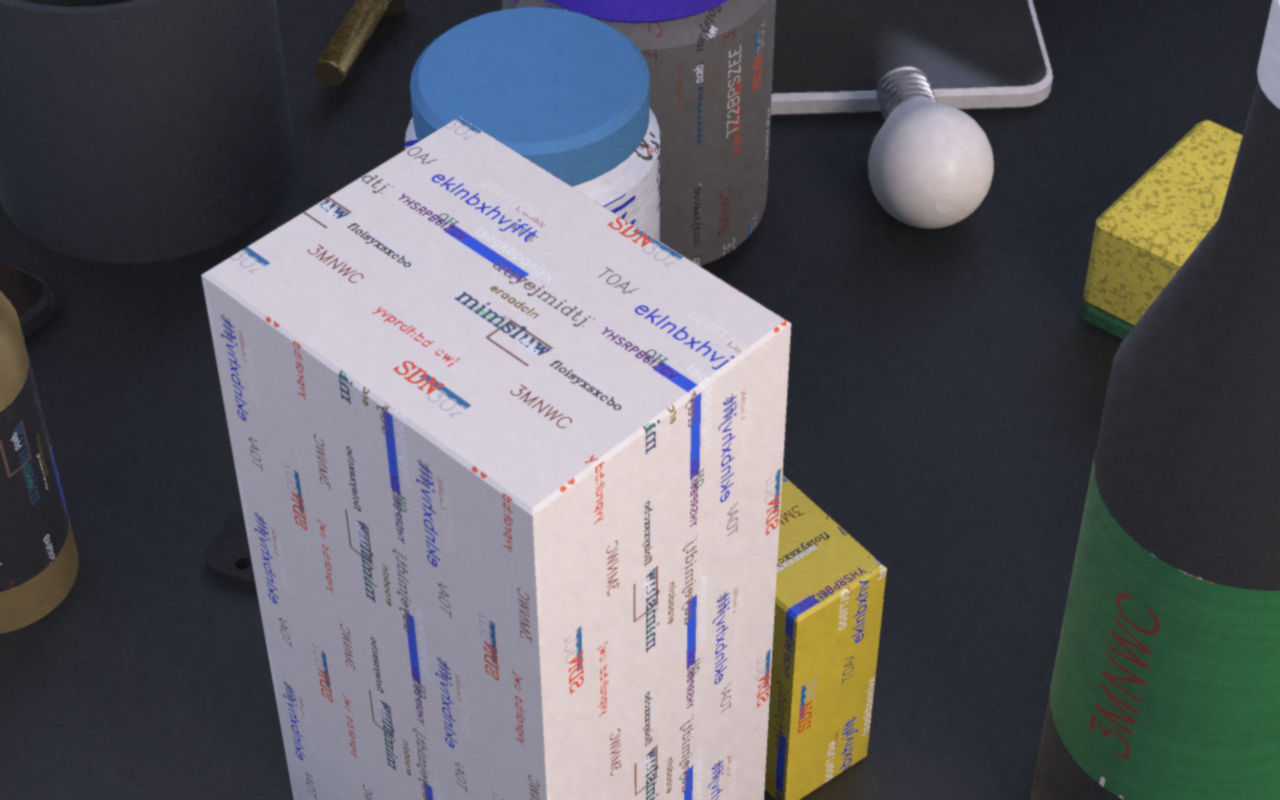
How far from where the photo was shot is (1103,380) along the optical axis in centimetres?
66.5

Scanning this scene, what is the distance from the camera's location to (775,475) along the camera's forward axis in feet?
1.52

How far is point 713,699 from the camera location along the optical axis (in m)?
0.49

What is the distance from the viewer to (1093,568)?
0.49 meters

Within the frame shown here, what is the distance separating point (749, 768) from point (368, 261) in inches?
5.98

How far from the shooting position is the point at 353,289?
444 millimetres

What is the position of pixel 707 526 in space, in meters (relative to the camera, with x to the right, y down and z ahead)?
(0.013, 0.024, 0.454)

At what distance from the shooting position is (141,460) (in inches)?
25.36

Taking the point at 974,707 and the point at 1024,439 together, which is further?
the point at 1024,439

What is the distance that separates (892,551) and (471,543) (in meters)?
0.22

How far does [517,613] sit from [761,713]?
0.10 m

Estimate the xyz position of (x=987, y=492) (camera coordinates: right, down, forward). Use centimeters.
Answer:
(9.2, 2.5, 63.5)

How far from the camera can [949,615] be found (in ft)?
1.98

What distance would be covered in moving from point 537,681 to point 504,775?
4.0 centimetres

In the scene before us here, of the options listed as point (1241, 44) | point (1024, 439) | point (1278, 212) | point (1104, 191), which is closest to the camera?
point (1278, 212)

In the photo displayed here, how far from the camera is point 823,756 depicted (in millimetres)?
558

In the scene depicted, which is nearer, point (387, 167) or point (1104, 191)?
point (387, 167)
